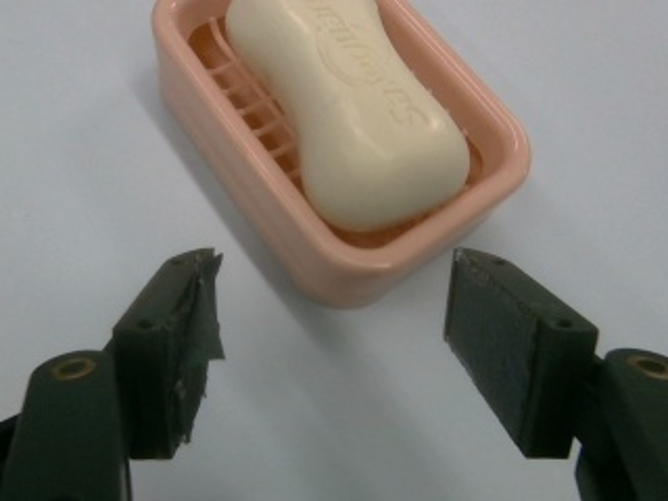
> Let me know the depth of the pink soap dish @ (x=351, y=278). (in millimeters)
128
> The surface at (x=307, y=176) or the surface at (x=395, y=303): which one is nearer the camera?
surface at (x=307, y=176)
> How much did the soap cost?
The photo can't tell.
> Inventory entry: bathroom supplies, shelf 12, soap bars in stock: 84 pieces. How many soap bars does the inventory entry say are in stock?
The entry lists 84 pieces in stock.
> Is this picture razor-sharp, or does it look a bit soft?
It looks a bit soft, with fine details slightly blurred.
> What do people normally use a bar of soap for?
It is normally used with water for washing hands and the body.
> Please report the distance between the lens and the surface at (x=78, y=86). (in millimeters)
163
